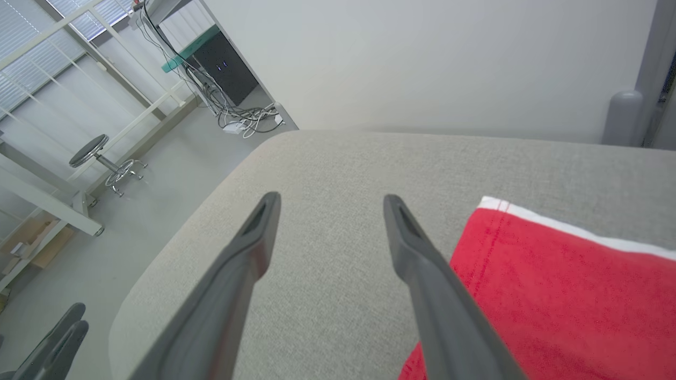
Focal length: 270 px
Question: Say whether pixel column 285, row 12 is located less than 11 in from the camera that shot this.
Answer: no

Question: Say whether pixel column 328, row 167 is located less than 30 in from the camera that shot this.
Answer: yes

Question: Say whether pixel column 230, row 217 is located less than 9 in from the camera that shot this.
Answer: no

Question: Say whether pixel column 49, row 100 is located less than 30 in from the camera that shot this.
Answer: no

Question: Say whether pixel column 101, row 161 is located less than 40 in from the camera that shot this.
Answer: no

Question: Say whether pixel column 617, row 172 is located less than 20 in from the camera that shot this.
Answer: yes

